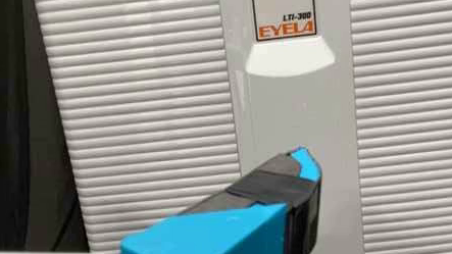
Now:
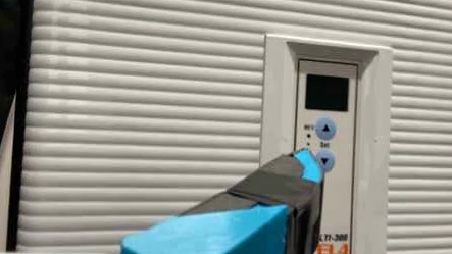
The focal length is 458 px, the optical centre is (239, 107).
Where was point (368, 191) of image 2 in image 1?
out of view
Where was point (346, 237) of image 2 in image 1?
[310, 15]
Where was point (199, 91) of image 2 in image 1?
out of view
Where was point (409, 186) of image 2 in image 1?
out of view
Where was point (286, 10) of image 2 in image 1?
out of view
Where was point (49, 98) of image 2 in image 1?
out of view
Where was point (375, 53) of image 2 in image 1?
out of view
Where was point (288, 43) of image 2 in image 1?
out of view
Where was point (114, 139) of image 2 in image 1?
out of view
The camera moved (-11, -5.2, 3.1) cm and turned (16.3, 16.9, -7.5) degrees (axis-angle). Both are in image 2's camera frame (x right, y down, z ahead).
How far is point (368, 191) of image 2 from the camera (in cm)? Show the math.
In image 1: out of view, so can't triangulate
Estimated depth ≈ 28.7 cm
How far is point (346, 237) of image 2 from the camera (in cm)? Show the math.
In image 1: (310, 15)
Lens distortion: small
Corrected for the turn = (310, 15) rotated by (-16.3, -16.9, 7.5) degrees = (176, 148)
Shift in x = 176 - 346 = -170 px
Pixels from centre = 176 - 239 = -63 px
Depth = (focal length × move right - pixels from centre × move ahead) / shift = (458 × (-11) - (-63) × 3.1) / (-170) = (-5038 - (-195.3)) / (-170) = -4842.7 / (-170) = 28.5 cm
